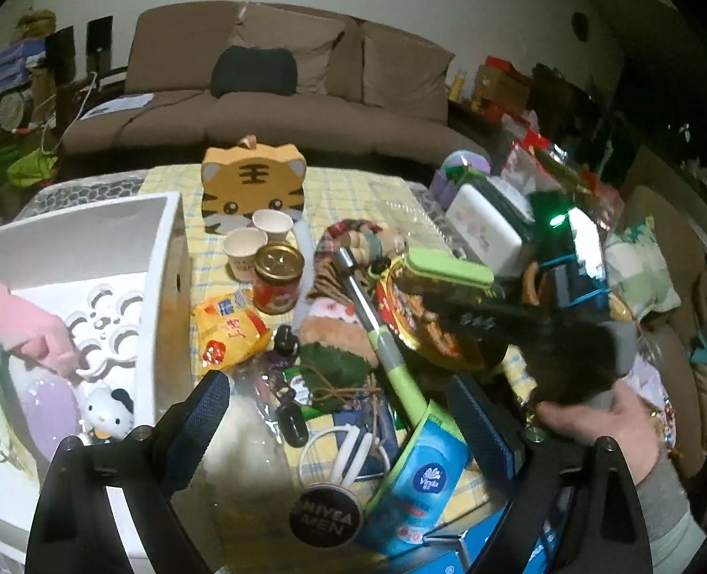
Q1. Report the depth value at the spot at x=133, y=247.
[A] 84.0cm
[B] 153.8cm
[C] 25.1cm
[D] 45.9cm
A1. [C] 25.1cm

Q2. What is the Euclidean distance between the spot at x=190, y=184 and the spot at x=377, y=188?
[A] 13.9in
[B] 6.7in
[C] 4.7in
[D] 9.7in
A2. [A] 13.9in

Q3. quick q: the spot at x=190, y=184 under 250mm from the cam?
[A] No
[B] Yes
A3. [A] No

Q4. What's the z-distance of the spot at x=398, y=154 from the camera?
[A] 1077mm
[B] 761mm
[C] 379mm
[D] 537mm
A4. [A] 1077mm

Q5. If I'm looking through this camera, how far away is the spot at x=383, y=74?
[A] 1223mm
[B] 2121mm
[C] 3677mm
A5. [A] 1223mm

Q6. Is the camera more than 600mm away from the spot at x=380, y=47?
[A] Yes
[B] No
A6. [A] Yes

